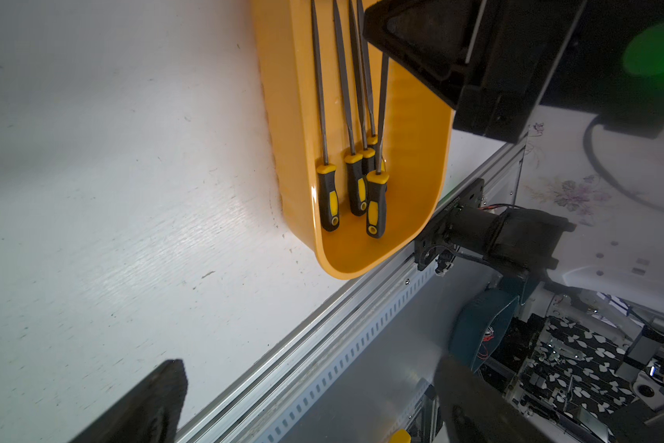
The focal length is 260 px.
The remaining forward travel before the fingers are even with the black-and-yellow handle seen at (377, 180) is 17.2 centimeters.
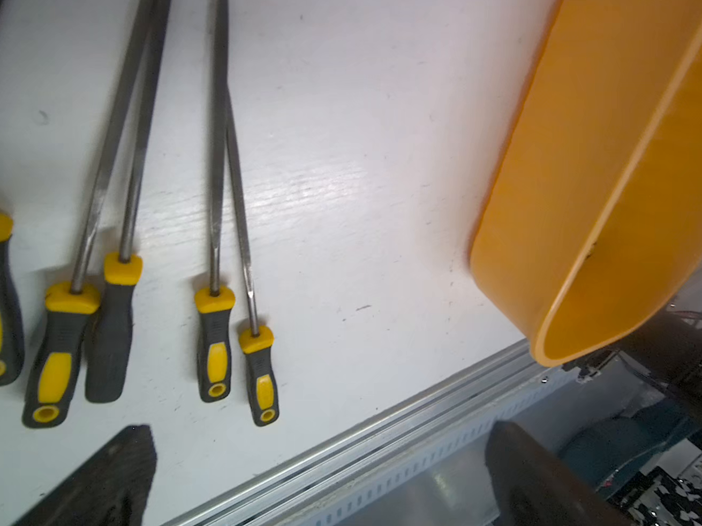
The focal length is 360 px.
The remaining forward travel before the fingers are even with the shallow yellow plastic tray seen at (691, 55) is 7.5 centimeters.
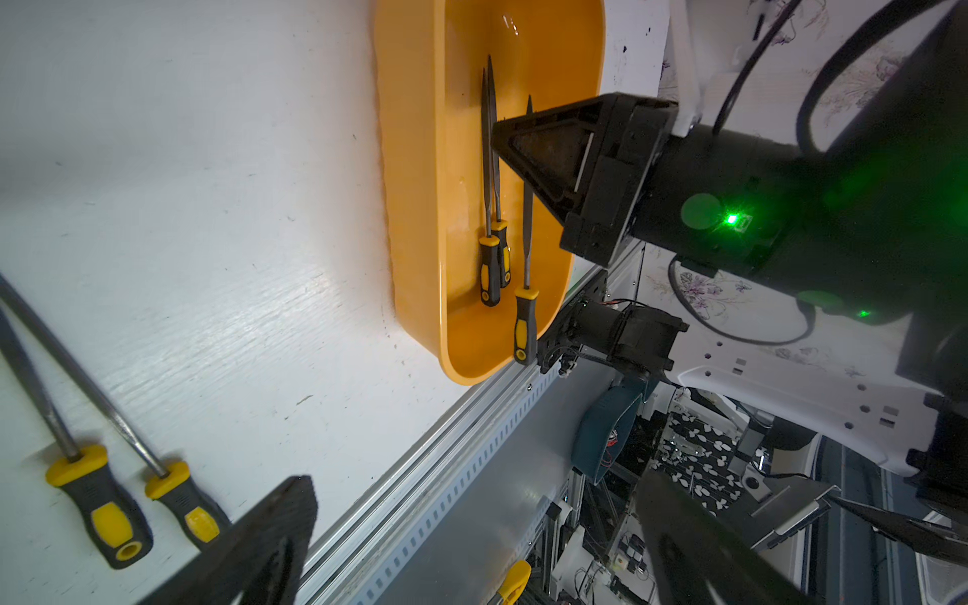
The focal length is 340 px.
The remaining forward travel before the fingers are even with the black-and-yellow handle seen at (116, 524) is 2.9 centimeters.
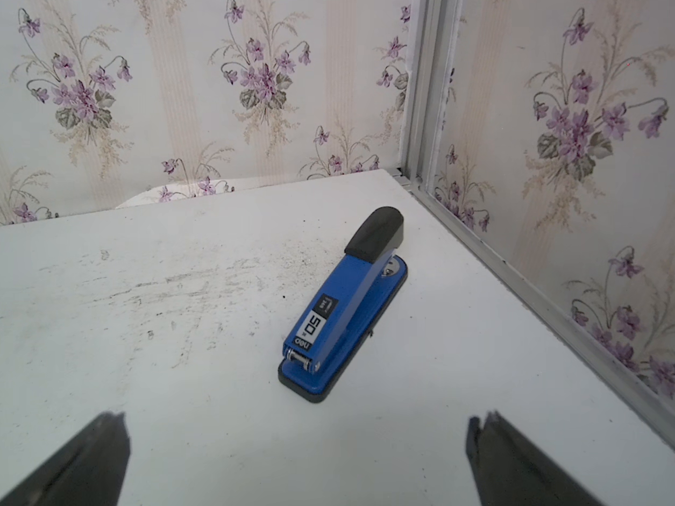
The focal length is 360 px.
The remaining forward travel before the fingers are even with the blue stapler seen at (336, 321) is 12.5 centimeters.
